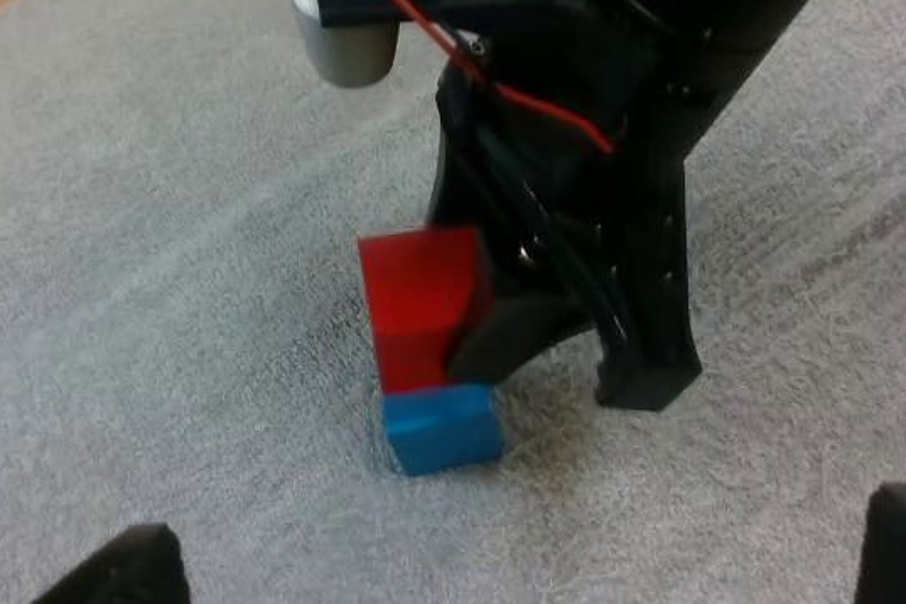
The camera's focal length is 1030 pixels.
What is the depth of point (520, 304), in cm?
28.5
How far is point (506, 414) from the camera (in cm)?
39.8
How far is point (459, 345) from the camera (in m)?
0.311
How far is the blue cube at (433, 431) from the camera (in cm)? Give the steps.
Actual size ≈ 4.0 cm
Edges: (385, 437), (498, 423)
Size in the image = √((498 − 385)² + (437 − 423)²) = 114 px
Distance = focal length × actual size ÷ size in the image = 1030 × 4.0 ÷ 114 = 36.1 cm
